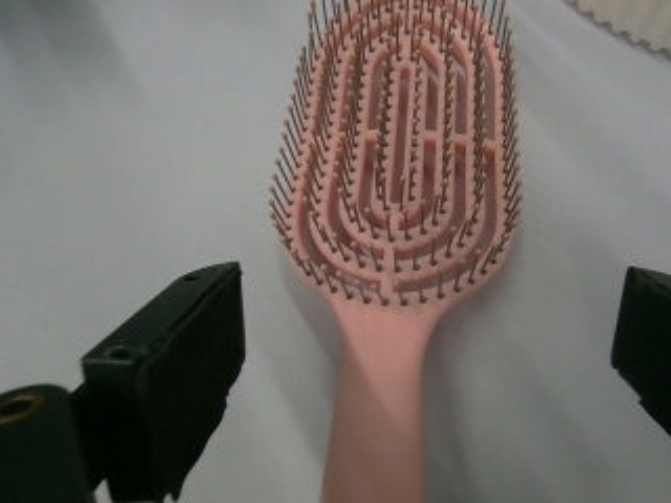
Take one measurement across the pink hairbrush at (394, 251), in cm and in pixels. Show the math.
True size: about 6.1 cm
Endpoints: (290, 251), (506, 251)
Size in pixels = 506 - 290 = 216 px
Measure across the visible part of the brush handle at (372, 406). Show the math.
True size: about 2.0 cm
Endpoints: (339, 404), (423, 411)
Size in pixels = sqrt((423 - 339)^2 + (411 - 404)^2) = 84 px
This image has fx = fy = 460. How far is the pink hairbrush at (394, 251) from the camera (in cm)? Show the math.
Depth = focal length * true size / size in pixels = 460 * 6.1 / 216 = 13.0 cm
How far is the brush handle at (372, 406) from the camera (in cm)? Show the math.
Depth = focal length * true size / size in pixels = 460 * 2.0 / 84 = 11.0 cm
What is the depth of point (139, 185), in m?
0.159
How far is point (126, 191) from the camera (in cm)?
15.9
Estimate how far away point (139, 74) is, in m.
0.178
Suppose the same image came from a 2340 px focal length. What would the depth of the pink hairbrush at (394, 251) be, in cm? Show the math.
Depth = focal length * true size / size in pixels = 2340 * 6.1 / 216 = 66.1 cm
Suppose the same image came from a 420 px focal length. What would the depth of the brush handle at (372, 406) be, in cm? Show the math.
Depth = focal length * true size / size in pixels = 420 * 2.0 / 84 = 10.0 cm
